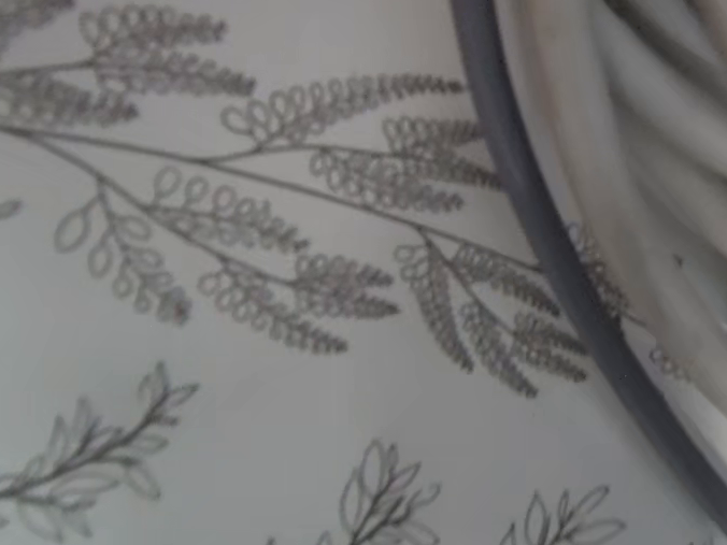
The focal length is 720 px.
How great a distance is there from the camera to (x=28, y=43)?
100mm

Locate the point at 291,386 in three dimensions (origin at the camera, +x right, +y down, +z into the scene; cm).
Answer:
(-0.8, 1.4, 9.9)

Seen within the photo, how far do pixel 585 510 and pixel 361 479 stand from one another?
0.031 m

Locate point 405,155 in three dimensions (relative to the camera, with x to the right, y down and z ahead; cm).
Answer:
(0.6, -1.4, 9.7)

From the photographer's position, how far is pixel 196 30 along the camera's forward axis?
9.9cm

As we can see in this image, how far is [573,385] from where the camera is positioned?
97 mm

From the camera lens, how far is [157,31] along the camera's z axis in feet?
0.325

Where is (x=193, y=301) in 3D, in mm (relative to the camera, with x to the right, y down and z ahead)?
(-19, 4, 100)

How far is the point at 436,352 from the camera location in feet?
0.321

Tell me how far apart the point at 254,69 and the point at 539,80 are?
0.035 m

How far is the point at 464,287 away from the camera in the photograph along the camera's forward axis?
9.7cm

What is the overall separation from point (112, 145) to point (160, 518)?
4.2 centimetres

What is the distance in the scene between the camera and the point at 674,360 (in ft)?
0.290

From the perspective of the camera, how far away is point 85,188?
0.100 m

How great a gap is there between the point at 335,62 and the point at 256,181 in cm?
1.7

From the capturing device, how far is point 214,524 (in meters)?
0.100

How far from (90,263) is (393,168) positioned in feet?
0.119

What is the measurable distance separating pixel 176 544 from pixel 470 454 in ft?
0.121
